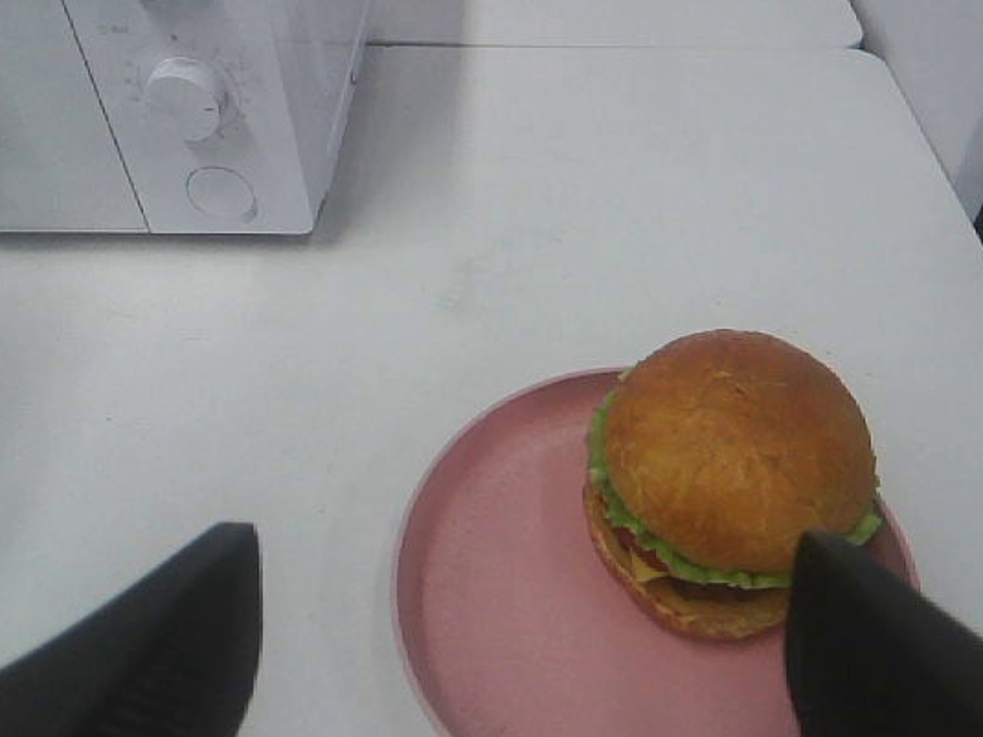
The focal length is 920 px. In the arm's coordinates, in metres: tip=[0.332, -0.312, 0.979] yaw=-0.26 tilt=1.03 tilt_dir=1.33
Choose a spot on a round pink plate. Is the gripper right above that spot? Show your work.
Round pink plate: pixel (497, 642)
Going straight down, the gripper lands: below the picture
Gap right in the picture ≈ -0.014 m
Gap up in the picture ≈ 0.084 m
Picture right, in the arm's axes = (cos(yaw), sin(yaw)) = (cos(-0.26), sin(-0.26)) = (0.966, -0.257)
Picture up, in the arm's axes = (-sin(yaw), cos(yaw)) = (0.257, 0.966)
Move = gap right * picture right + gap up * picture up = -0.014 * (0.966, -0.257) + 0.084 * (0.257, 0.966) = (0.008, 0.085) m
Target = tip + move = (0.332, -0.312) + (0.008, 0.085) = (0.340, -0.227) m
Length of the move = sqrt(0.008^2 + 0.085^2) = 0.085 m
Lined up (within 0.02 m)? 0.085 >= 0.02, so no
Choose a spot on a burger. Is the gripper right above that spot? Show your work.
Burger: pixel (737, 478)
Going straight down, the gripper lands: below the picture
Gap right in the picture ≈ 0.071 m
Gap up in the picture ≈ 0.111 m
Picture right, in the arm's axes = (cos(yaw), sin(yaw)) = (cos(-0.26), sin(-0.26)) = (0.966, -0.257)
Picture up, in the arm's axes = (-sin(yaw), cos(yaw)) = (0.257, 0.966)
Move = gap right * picture right + gap up * picture up = 0.071 * (0.966, -0.257) + 0.111 * (0.257, 0.966) = (0.097, 0.089) m
Target = tip + move = (0.332, -0.312) + (0.097, 0.089) = (0.429, -0.223) m
Length of the move = sqrt(0.097^2 + 0.089^2) = 0.132 m
Lined up (within 0.02 m)? 0.132 >= 0.02, so no
